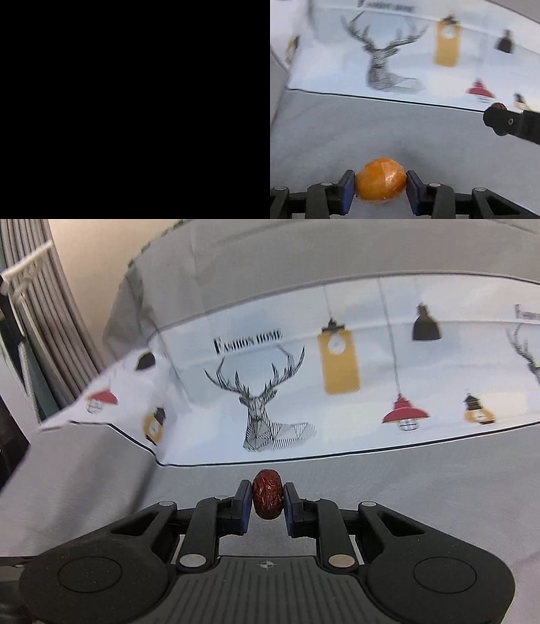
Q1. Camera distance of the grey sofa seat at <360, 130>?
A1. about 13.5 in

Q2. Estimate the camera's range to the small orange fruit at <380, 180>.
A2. about 5.2 in

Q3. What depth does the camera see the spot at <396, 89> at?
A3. about 17.5 in

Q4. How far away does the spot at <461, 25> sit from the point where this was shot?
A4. about 19.0 in

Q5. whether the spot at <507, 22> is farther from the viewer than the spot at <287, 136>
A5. yes

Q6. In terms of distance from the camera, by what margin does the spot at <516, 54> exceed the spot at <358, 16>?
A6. about 3.5 in

